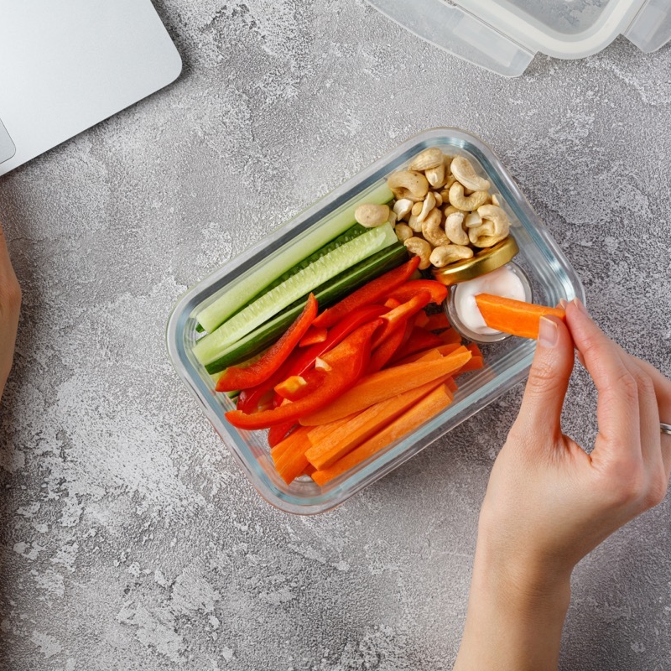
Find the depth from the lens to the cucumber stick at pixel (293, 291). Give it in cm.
45.6 cm

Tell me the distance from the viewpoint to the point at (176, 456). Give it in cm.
49.7 cm

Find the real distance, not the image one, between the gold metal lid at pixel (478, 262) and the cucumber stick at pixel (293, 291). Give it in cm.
8.8 cm

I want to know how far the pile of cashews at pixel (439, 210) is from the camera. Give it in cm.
45.3 cm

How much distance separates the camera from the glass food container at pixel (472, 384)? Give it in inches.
18.7 in

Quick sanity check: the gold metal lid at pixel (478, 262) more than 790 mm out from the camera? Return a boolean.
false

